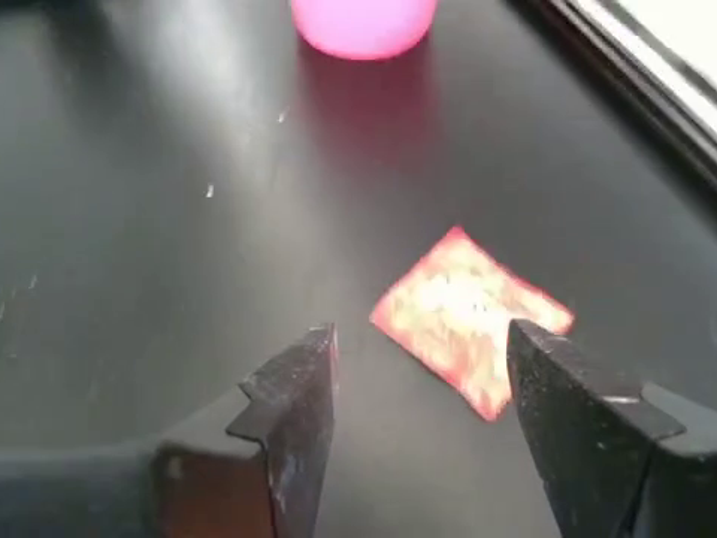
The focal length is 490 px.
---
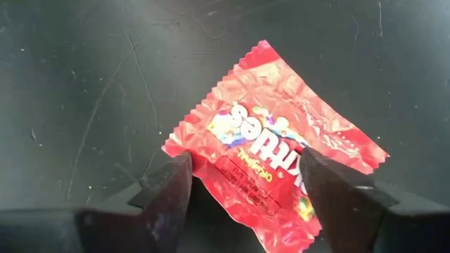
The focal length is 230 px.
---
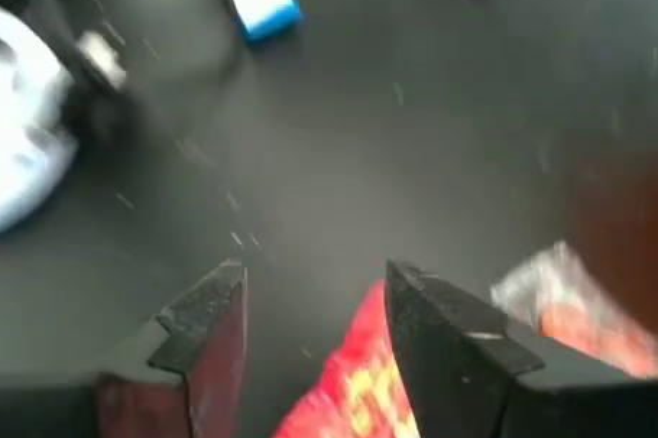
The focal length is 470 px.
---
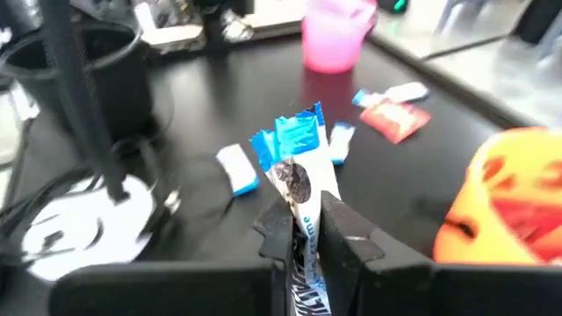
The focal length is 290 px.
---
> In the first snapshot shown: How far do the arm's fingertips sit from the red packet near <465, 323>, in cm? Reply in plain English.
The gap from the gripper tips to the red packet near <465, 323> is around 16.3 centimetres.
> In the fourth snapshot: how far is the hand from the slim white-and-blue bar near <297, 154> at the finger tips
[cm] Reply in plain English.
The slim white-and-blue bar near <297, 154> lies roughly 2.5 centimetres from the fingertips.
